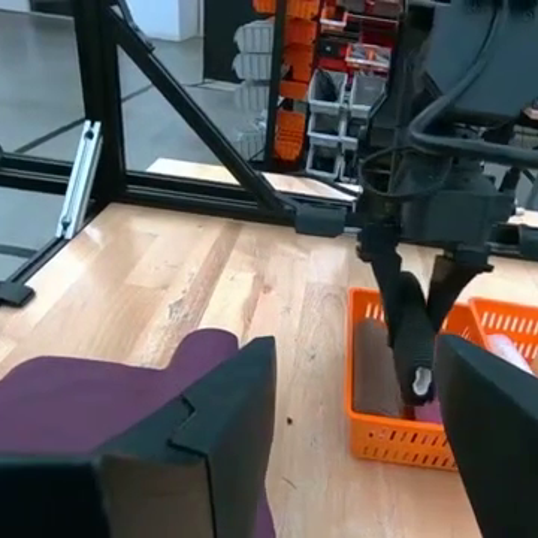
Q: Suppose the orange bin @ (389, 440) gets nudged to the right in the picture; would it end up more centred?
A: no
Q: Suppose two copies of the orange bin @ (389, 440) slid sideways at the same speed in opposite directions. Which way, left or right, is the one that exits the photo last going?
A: left
